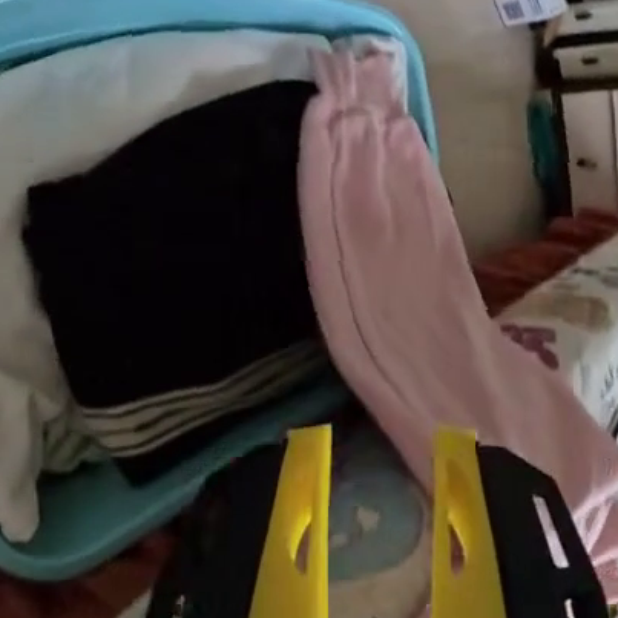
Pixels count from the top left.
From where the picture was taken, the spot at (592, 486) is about 25.9 centimetres away.
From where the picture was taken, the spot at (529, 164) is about 112.6 centimetres away.
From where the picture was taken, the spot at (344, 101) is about 32.7 centimetres away.
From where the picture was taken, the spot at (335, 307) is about 27.6 centimetres away.
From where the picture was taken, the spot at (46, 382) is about 25.0 centimetres away.
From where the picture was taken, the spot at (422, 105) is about 40.3 centimetres away.
